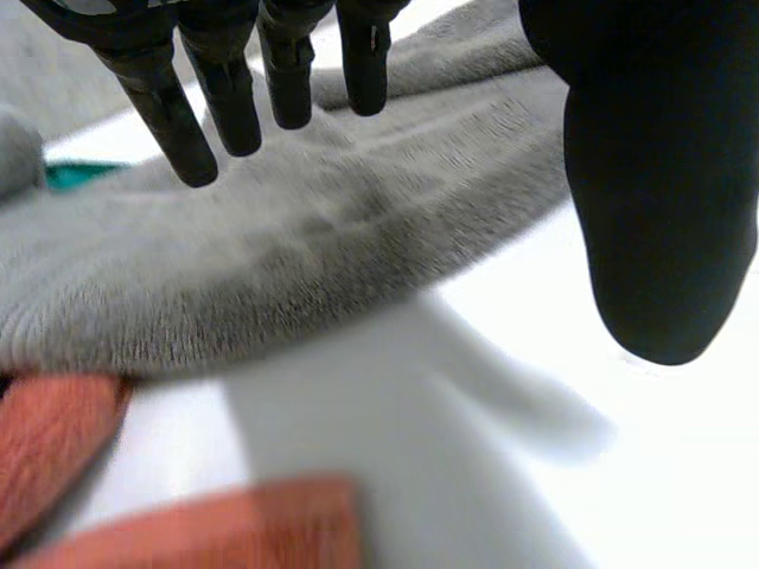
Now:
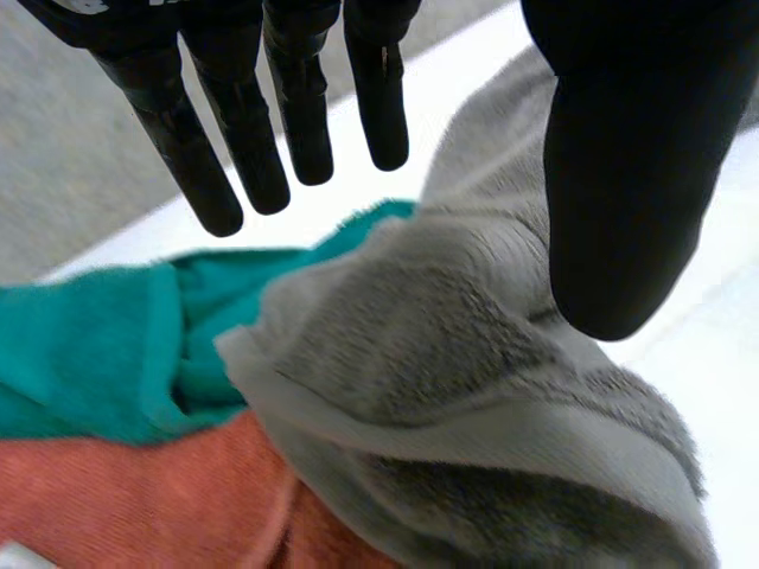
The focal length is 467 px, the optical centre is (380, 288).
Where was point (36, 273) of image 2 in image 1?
out of view
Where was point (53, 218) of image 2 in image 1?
out of view
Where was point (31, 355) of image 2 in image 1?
out of view
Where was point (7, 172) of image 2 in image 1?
out of view
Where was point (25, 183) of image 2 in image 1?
out of view
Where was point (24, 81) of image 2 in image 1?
out of view
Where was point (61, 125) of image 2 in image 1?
out of view
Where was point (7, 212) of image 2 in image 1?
out of view
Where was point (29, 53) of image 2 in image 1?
out of view
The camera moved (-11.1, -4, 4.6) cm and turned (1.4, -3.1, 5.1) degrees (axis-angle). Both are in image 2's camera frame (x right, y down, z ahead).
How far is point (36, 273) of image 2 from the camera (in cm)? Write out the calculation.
Same point in image 1: out of view, so can't triangulate
Depth ≈ 54.0 cm
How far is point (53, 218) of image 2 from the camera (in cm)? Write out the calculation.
Same point in image 1: out of view, so can't triangulate
Depth ≈ 52.0 cm
